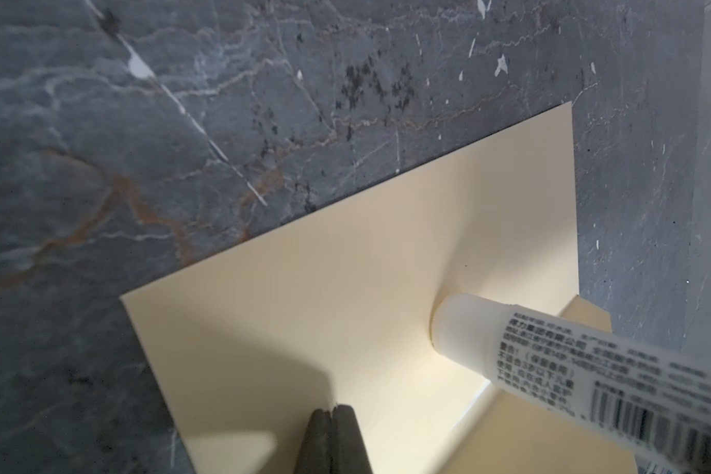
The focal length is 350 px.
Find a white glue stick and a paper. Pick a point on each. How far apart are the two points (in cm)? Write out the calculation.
White glue stick: at (677, 410), depth ~ 7.4 cm
Paper: at (285, 328), depth ~ 8.8 cm
Offset across the image ~ 8.7 cm
Depth offset = 8.8 - 7.4 = 1.4 cm
Distance = sqrt(offset across the image**2 + depth offset**2) = sqrt(8.7**2 + 1.4**2) = 8.8 cm
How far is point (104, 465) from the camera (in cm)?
6.7
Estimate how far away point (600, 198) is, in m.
0.231
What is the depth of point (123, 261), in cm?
6.7
